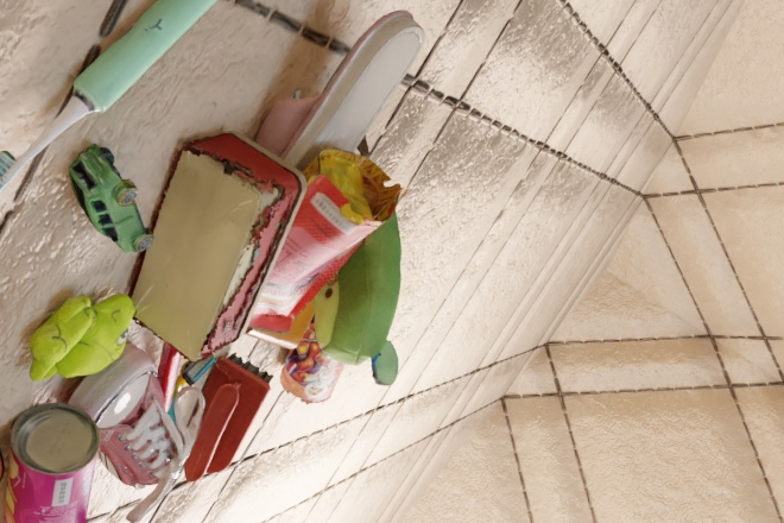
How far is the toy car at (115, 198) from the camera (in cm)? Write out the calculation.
Edge pixels: (82, 150), (140, 252)
Physical span across the line of sight ≈ 7.9 cm
Span in pixels = √((140 - 82)² + (252 - 150)²) = 117 px
Focal length ≈ 1090 px
Depth = focal length · physical span / span in pixels = 1090 · 7.9 / 117 = 73.6 cm
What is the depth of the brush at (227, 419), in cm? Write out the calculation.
Edge pixels: (248, 363), (187, 481)
Physical span across the line of sight ≈ 14.0 cm
Span in pixels = √((248 - 187)² + (481 - 363)²) = 133 px
Depth = focal length · physical span / span in pixels = 1090 · 14.0 / 133 = 114.7 cm
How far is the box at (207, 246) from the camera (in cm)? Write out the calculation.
Edge pixels: (254, 143), (165, 343)
Physical span across the line of sight ≈ 16.9 cm
Span in pixels = √((254 - 165)² + (343 - 143)²) = 219 px
Depth = focal length · physical span / span in pixels = 1090 · 16.9 / 219 = 84.1 cm
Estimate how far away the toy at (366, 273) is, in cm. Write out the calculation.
Edge pixels: (369, 159), (374, 380)
Physical span across the line of sight ≈ 21.1 cm
Span in pixels = √((374 - 369)² + (380 - 159)²) = 221 px
Depth = focal length · physical span / span in pixels = 1090 · 21.1 / 221 = 104.1 cm
